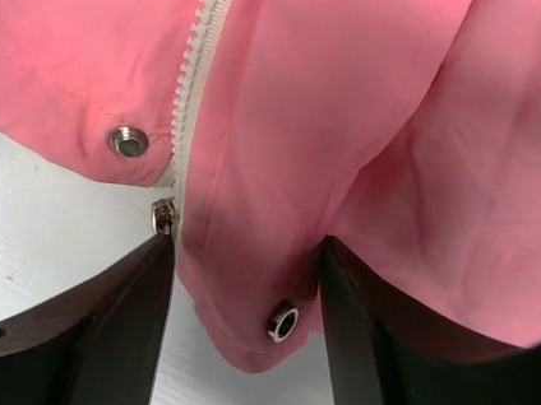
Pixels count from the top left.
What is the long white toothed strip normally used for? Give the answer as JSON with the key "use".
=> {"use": "joining two edges of fabric so they can be opened and closed"}
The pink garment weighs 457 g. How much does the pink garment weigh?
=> The pink garment weighs 457 g.
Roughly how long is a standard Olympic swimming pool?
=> A standard Olympic swimming pool is 50 metres long.
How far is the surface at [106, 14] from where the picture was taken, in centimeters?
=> 12.7
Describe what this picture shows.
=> A dark two-fingered gripper is at the lower edge of a pink garment that has a white zipper and metal snaps, lying on a pale surface.
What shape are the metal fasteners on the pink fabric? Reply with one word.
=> Round
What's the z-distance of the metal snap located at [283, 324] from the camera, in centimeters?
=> 14.5
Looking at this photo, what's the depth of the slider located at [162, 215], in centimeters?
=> 15.9
